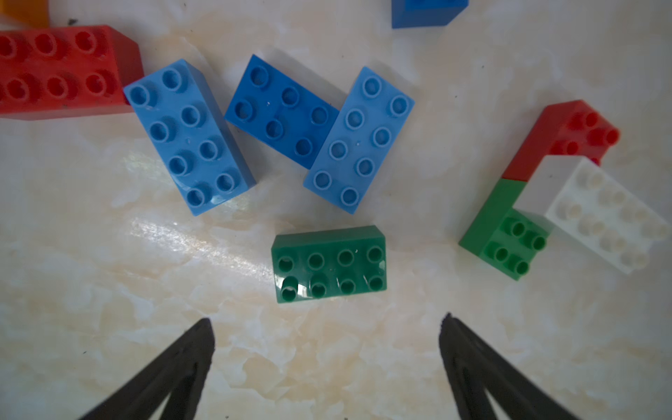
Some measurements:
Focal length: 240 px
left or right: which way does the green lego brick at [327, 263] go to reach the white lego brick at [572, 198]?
right

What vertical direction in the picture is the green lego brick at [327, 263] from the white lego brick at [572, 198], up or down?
down

